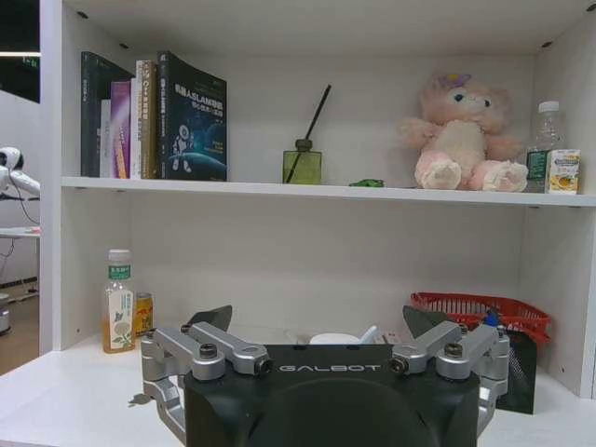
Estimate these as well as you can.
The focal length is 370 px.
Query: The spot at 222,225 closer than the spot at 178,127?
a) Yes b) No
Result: b
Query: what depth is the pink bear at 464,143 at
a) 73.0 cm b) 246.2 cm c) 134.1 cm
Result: a
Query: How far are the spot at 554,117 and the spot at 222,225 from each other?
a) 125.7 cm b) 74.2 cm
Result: b
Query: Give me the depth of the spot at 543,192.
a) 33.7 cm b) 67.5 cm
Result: b
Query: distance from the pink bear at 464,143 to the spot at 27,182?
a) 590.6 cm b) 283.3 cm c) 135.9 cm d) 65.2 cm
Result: b
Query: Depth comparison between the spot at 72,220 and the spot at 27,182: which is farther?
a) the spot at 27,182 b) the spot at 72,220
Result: a
